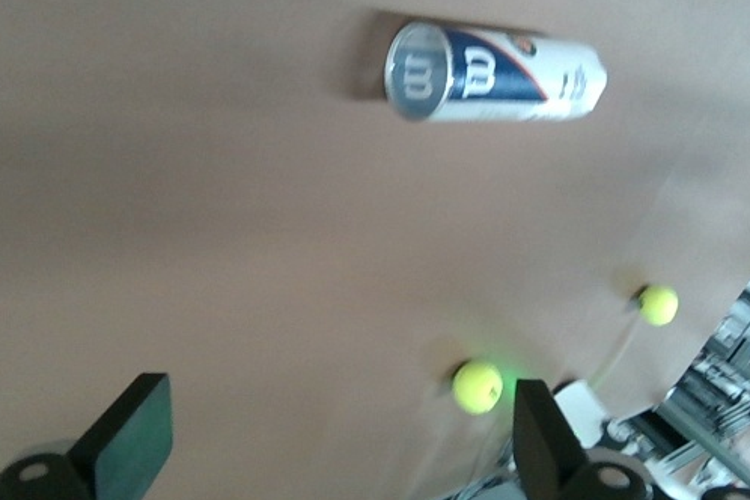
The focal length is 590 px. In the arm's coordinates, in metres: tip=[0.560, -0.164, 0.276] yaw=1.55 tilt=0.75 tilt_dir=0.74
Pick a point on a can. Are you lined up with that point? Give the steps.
Can: at (496, 74)
Spot straight below the gripper: (114, 75)
Offset right in the image ≈ 0.262 m
Offset up in the image ≈ -0.042 m
Image right, in the arm's axes = (cos(yaw), sin(yaw)) = (cos(1.55), sin(1.55)) = (0.021, 1.000)
Image up, in the arm's axes = (-sin(yaw), cos(yaw)) = (-1.000, 0.021)
Move = offset right * image right + offset up * image up = 0.262 * (0.021, 1.000) + (-0.042) * (-1.000, 0.021) = (0.048, 0.261) m
Target = tip + move = (0.560, -0.164) + (0.048, 0.261) = (0.608, 0.097) m
Distance to move = sqrt(0.048^2 + 0.261^2) = 0.265 m
Lined up (within 0.02 m)? 0.265 >= 0.02, so no
